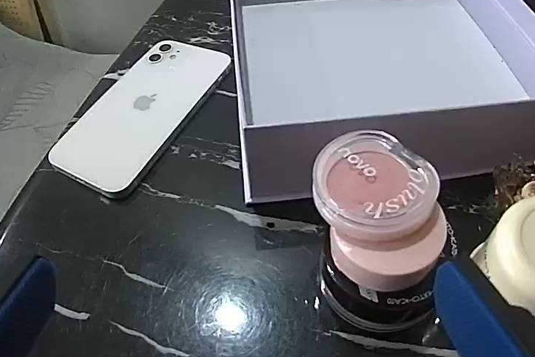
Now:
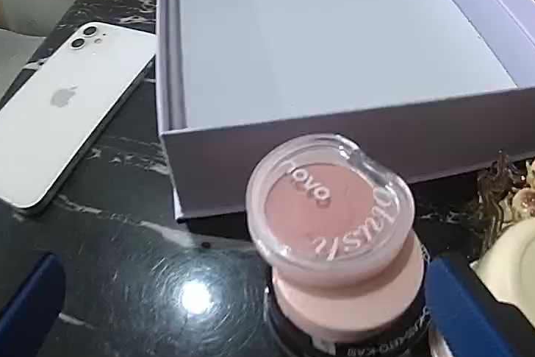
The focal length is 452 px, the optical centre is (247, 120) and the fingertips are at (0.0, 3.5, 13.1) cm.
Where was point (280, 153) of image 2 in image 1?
[338, 143]
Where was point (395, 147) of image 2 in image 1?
[428, 146]
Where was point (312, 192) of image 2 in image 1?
[362, 171]
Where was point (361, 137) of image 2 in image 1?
[401, 134]
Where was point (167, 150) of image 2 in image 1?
[244, 142]
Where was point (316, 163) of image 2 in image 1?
[365, 151]
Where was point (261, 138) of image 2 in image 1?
[322, 133]
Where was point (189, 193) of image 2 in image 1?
[259, 180]
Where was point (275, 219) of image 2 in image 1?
[334, 189]
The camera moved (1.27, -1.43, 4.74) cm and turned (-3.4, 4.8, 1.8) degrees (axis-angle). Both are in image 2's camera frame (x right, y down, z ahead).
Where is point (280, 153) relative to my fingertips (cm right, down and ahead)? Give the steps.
Same point in image 1: (338, 143)
Lens distortion: small
With the camera's turn undone = (338, 143) rotated by (3.4, -4.8, -1.8) degrees = (299, 114)
Disparity in y = 114 - 153 = -39 px
Pixels from centre = 114 - 120 = -6 px
Depth = (focal length * move down - pixels from centre * move ahead) / disparity = (452 * (-1.43) - (-6) * 4.74) / (-39) = (-646.36 - (-28.44)) / (-39) = -617.92 / (-39) = 15.8 cm
Right of the camera = (x - centre x) * depth / focal length = (280 - 247) * 15.8 / 452 = 1.2 cm
Down from the camera = (y - centre y) * depth / focal length = (153 - 120) * 15.8 / 452 = 1.2 cm
From the fingertips = (right, down, depth) - fingertips = (1.2, 1.2, 15.8) - (0.0, 3.5, 13.1) = (1.2, -2.3, 2.7) cm
Is that point where the fingertips would close? no
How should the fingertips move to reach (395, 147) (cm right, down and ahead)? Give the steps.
Same point in image 1: (428, 146)
Lens distortion: small
With the camera's turn undone = (428, 146) rotated by (3.4, -4.8, -1.8) degrees = (385, 114)
Disparity in y = 114 - 147 = -33 px
Pixels from centre = 114 - 120 = -6 px
Depth = (focal length * move down - pixels from centre * move ahead) / disparity = (452 * (-1.43) - (-6) * 4.74) / (-33) = (-646.36 - (-28.44)) / (-33) = -617.92 / (-33) = 18.7 cm
Right of the camera ≈ 6.3 cm
Down from the camera ≈ 1.2 cm
From the fingertips = (right, down, depth) - fingertips = (6.3, 1.2, 18.7) - (0.0, 3.5, 13.1) = (6.3, -2.3, 5.6) cm
Is that point where the fingertips would close? no
